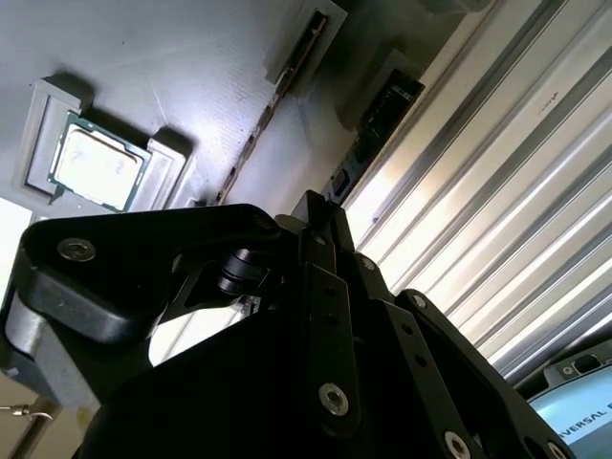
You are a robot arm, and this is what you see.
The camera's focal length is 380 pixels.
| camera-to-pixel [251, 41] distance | 0.158 meters |
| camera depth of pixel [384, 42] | 0.161 meters |
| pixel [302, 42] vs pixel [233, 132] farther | pixel [233, 132] |
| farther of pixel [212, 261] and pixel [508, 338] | pixel [508, 338] |
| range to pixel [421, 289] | 0.233 meters |
